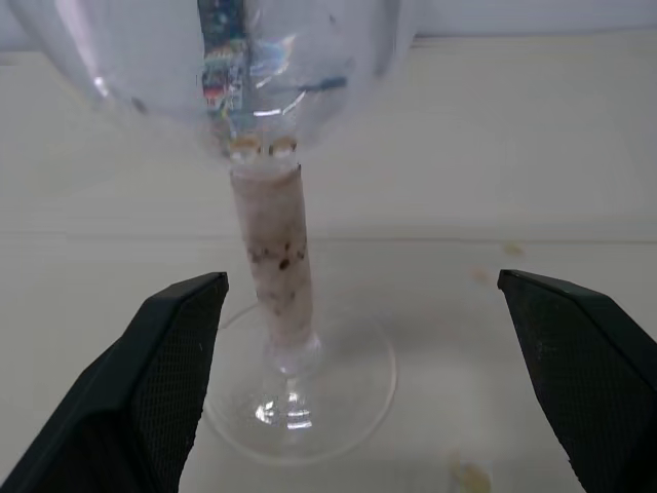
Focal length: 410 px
Q1. If I'm looking through this camera, how far away is the spot at x=523, y=316? A rough figure will do.
A1. about 0.09 m

Q2. Find how much deeper the spot at x=244, y=425 is than the spot at x=636, y=342 in this image. A rough figure will do.
A2. about 0.07 m

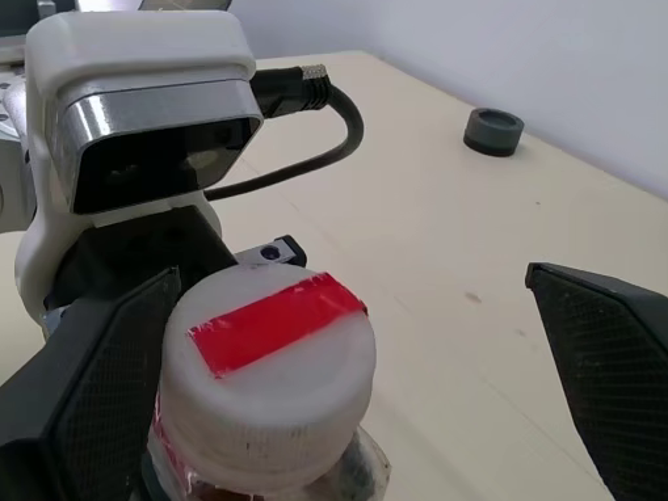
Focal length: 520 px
Q3. If I'm looking through this camera, how far away is the spot at x=646, y=495? A rough figure will do.
A3. about 0.07 m

